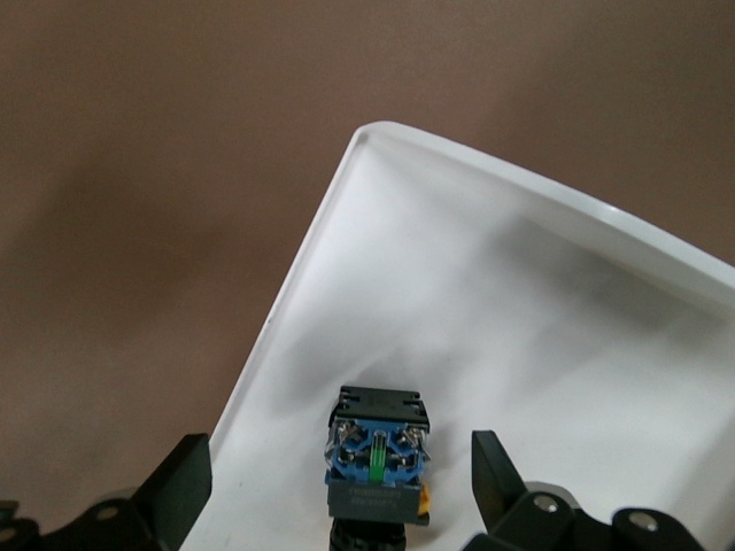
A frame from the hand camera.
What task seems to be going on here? Picking up or placing a small part
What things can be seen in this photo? White tray, blue and black electrical part, black gripper fingers, brown surface
Depth of the point at column 106, row 156 from the viewer? (Unit: centimeters) A rough figure will do. 37 centimeters
For this image, determine the depth of the point at column 436, row 122. (Unit: centimeters) A rough figure will do. 37 centimeters
I'd like the distance from the camera to the point at column 439, row 417. (Unit: centimeters) A rough figure will do. 18 centimeters
Work out how far the button near column 379, row 466 is from the camera's viewpoint. (Unit: centimeters) A rough figure will do. 16 centimeters
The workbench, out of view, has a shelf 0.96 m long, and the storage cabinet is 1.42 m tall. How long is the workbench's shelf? 0.96 m
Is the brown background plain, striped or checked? Plain
